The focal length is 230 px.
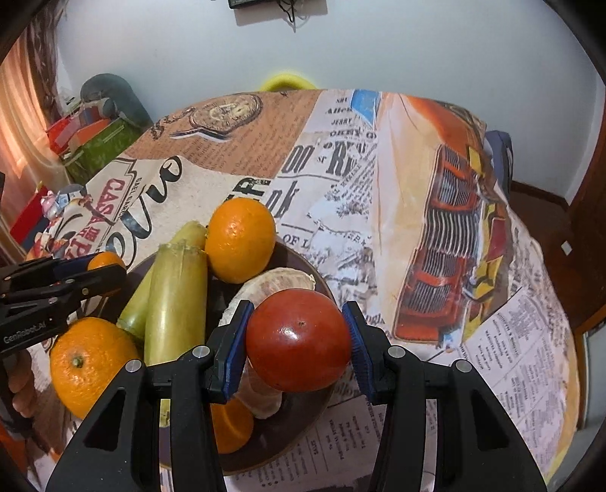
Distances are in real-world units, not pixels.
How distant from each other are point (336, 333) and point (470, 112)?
1.622 ft

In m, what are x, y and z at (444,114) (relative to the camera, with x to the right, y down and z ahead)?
(0.227, -0.209, 0.260)

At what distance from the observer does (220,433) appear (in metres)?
0.079

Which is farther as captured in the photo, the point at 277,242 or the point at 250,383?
the point at 277,242

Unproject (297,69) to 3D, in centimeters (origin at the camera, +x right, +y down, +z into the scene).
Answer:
(0.8, -83.3, 84.3)

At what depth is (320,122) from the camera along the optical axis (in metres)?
0.314

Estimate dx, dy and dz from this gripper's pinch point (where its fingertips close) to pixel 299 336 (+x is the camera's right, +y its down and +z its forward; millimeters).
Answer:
(0, -4, -43)

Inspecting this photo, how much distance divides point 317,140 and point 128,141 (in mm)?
1432

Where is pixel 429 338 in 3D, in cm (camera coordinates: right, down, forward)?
(8.9, 5.8, 13.0)

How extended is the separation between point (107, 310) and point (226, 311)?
0.381ft

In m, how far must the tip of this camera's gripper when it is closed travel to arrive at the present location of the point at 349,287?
0.054

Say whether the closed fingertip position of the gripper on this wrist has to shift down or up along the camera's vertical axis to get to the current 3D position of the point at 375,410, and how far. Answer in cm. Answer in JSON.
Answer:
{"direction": "down", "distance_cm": 5.6}

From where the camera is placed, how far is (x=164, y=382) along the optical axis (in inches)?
2.40

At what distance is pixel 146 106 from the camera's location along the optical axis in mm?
1017

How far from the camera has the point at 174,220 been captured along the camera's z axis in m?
0.246

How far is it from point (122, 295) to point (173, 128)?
31.2 cm

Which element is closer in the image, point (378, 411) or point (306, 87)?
point (378, 411)

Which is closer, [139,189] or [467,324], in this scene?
[467,324]

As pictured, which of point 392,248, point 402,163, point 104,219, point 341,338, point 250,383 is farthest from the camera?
point 104,219

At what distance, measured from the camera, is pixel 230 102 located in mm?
369

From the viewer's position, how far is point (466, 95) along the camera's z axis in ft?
2.346

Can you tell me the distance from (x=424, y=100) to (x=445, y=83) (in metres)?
0.831

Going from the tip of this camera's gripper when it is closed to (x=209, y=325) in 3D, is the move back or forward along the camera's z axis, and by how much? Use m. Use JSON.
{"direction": "forward", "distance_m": 0.023}

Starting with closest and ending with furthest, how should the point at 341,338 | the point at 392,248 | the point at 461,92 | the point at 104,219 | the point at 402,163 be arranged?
the point at 341,338
the point at 392,248
the point at 402,163
the point at 104,219
the point at 461,92

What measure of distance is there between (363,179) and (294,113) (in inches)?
7.61

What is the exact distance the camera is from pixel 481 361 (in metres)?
0.109

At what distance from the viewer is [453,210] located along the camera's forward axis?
189mm
